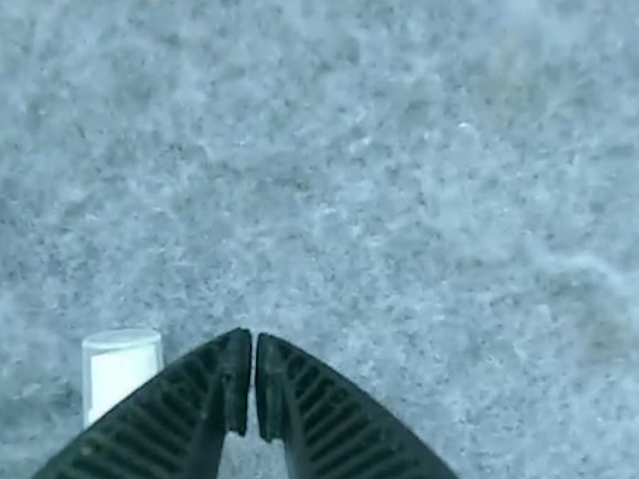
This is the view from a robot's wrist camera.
> am i right that the surface at x=416, y=259 is further from camera than the surface at x=348, y=459
Write 1 for yes and 0 for no.
1
> Need depth of the surface at x=195, y=19 from the camera. Report lengths in centimetres. Digits only.
13.8
> What's the straight distance from the surface at x=205, y=168 over to the surface at x=272, y=322? Report lengths in centimetres. Digits only.
3.8
> From this vantage point, how far off is the surface at x=272, y=322? Report lengths in centimetres. Digits only.
14.5
> Say the depth of the surface at x=453, y=215. Report lengths in centimetres. Digits only.
13.9
